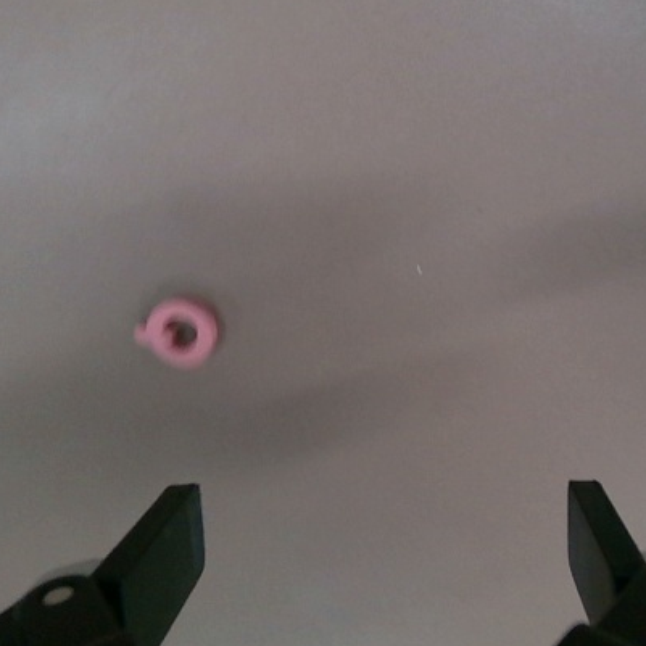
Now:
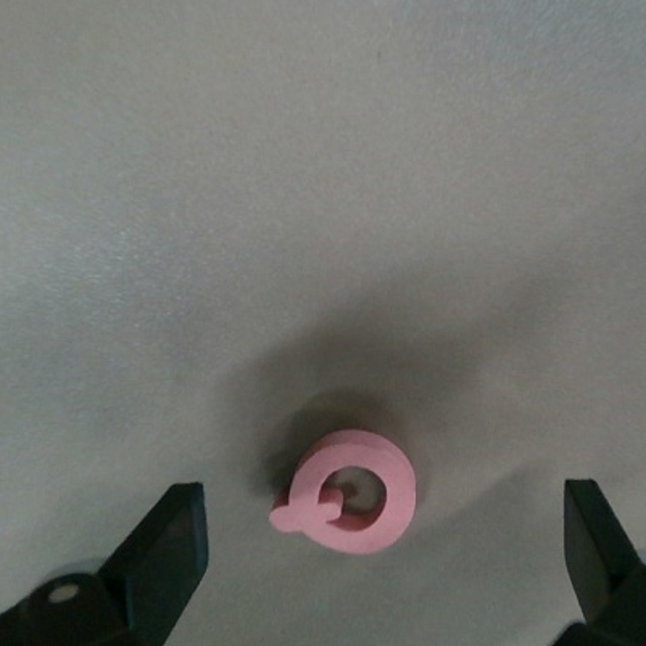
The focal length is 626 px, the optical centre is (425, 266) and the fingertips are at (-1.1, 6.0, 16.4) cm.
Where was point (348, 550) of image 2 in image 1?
[172, 362]
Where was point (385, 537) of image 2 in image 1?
[193, 360]
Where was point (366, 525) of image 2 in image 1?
[185, 352]
